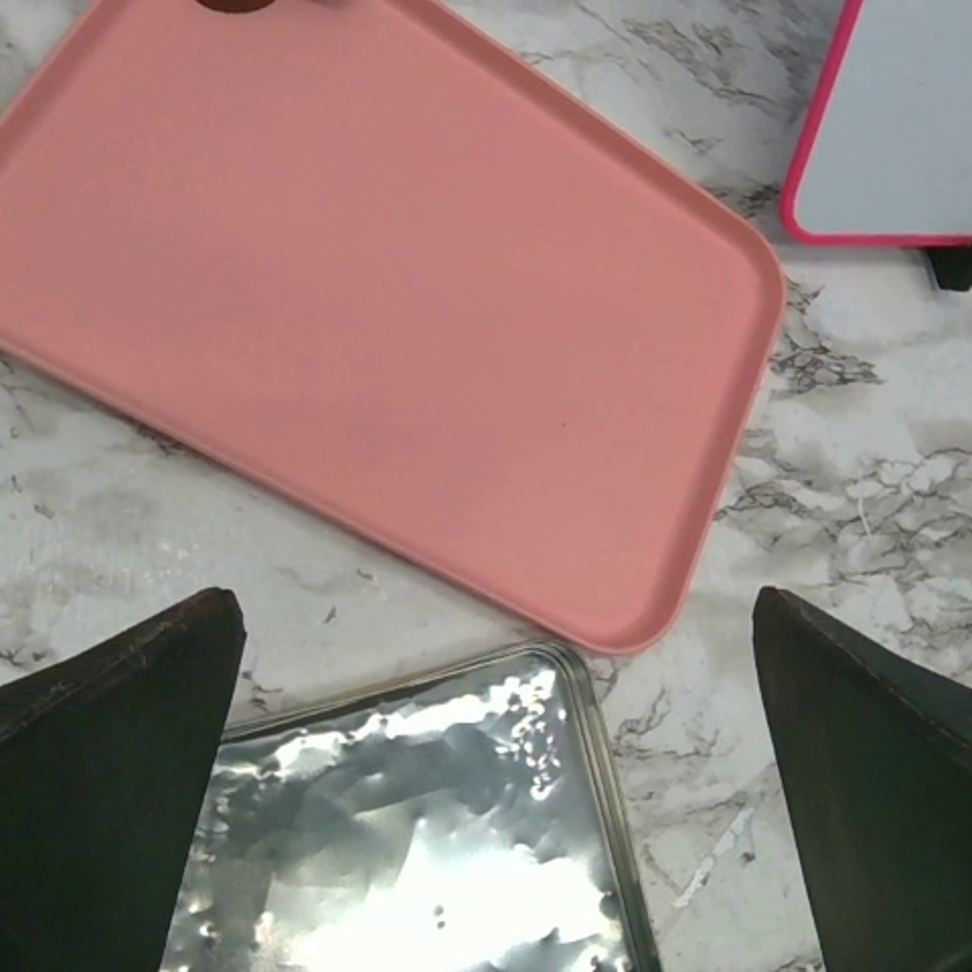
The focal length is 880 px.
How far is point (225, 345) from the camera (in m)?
0.323
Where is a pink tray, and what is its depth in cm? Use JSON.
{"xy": [292, 223], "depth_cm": 34.1}
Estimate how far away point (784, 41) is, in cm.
47.1
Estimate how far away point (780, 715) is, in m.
0.135
